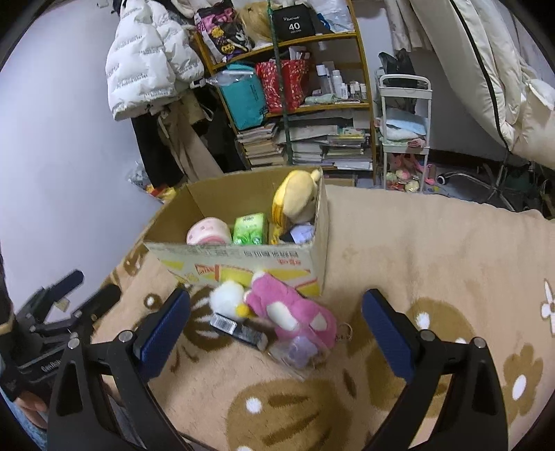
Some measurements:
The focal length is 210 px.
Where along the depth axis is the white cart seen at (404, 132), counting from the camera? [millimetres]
643 millimetres
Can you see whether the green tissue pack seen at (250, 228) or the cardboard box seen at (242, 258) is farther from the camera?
the green tissue pack
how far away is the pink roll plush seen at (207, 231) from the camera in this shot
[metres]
0.319 metres
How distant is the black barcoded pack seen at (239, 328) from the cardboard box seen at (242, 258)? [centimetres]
8.0 centimetres
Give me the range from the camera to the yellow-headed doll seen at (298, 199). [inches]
9.3 inches
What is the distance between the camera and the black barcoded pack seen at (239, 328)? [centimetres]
22.2 centimetres
